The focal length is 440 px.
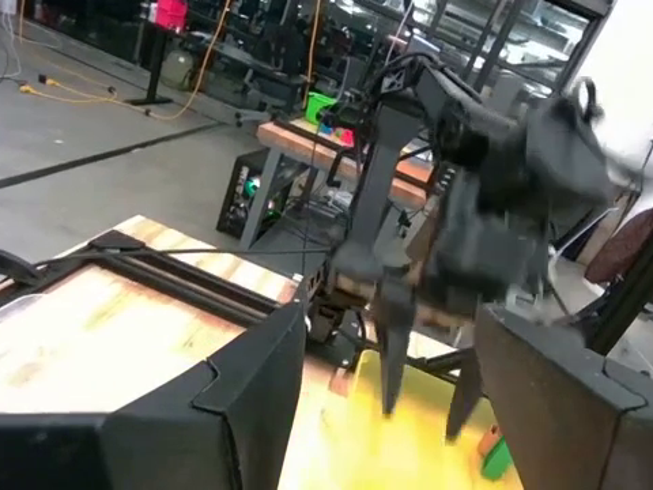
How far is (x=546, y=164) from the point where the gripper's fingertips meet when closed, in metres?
0.21

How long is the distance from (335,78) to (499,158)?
155.39 inches

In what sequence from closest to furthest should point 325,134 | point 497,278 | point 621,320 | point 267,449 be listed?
1. point 267,449
2. point 497,278
3. point 621,320
4. point 325,134

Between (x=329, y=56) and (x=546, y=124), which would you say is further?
(x=329, y=56)

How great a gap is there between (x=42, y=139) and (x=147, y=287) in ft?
9.07

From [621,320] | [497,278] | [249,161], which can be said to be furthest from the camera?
[249,161]

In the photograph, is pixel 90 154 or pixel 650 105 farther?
pixel 650 105

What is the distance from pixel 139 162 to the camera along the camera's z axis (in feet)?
10.10

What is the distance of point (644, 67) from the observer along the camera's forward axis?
146.10 inches

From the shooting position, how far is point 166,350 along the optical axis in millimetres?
587

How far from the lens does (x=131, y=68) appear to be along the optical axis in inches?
191.39

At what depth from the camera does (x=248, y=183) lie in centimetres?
248.6

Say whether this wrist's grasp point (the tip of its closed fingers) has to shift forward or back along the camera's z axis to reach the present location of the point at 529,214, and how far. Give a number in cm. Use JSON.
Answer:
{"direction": "forward", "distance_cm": 18.0}

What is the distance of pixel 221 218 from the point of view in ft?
8.39

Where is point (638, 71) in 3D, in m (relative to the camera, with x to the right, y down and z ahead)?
(2.790, -1.552, 3.737)

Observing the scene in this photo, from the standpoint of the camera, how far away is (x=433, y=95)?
45.8cm

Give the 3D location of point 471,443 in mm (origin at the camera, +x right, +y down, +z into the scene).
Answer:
(211, 288, 623)

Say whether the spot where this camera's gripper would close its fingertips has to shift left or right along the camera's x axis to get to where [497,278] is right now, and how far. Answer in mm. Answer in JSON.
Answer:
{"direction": "right", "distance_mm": 94}

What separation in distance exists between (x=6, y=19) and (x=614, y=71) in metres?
5.43

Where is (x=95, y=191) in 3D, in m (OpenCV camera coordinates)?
(-1.278, -0.298, 2.529)

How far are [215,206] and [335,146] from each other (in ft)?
4.03

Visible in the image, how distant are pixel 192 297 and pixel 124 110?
12.381 ft

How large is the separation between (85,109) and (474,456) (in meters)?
3.91

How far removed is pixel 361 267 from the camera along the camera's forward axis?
1.941 feet

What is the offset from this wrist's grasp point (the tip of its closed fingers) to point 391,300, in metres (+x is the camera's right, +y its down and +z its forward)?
(0.028, 0.018, 0.198)

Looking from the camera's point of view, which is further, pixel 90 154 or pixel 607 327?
pixel 90 154

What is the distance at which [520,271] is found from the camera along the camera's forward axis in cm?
27.5
